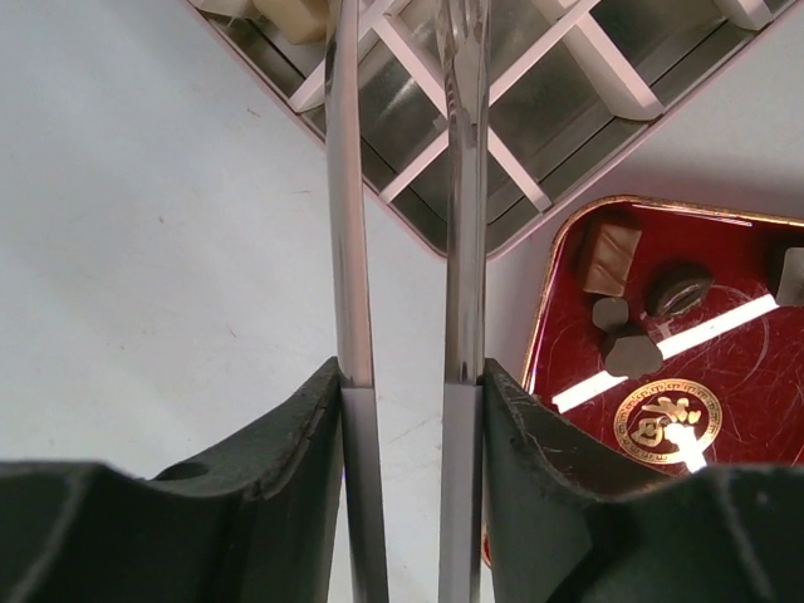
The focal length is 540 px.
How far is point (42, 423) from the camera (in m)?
0.341
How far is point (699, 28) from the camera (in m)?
0.213
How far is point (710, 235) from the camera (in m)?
0.244
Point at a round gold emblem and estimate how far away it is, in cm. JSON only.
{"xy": [675, 402], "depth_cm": 28.3}
